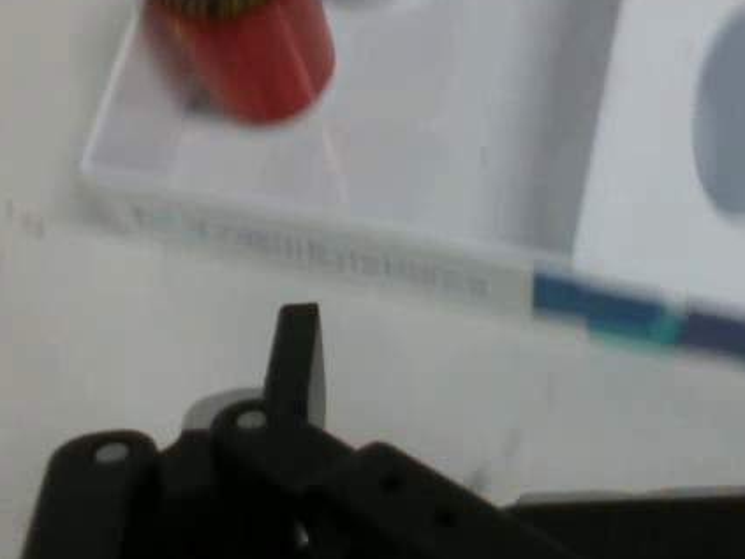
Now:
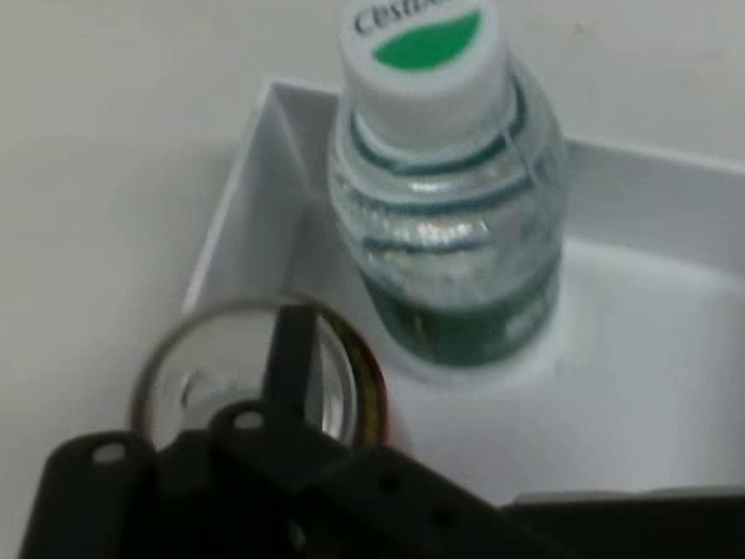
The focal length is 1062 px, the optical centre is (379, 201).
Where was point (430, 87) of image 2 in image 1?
out of view
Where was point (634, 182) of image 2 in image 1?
out of view
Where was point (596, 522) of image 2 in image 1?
on the gripper
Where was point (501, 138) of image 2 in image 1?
out of view
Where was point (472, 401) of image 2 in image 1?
[373, 11]
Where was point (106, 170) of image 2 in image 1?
out of view
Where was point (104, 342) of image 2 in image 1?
out of view
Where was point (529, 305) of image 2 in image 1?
out of view
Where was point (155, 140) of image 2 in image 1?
out of view
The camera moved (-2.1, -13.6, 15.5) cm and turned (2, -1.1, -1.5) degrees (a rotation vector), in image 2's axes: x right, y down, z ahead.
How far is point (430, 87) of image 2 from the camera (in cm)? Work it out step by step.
Match in image 1: out of view, so can't triangulate
Estimated depth ~ 20.3 cm
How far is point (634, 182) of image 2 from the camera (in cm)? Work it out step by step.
Match in image 1: out of view, so can't triangulate
Estimated depth ~ 31.2 cm
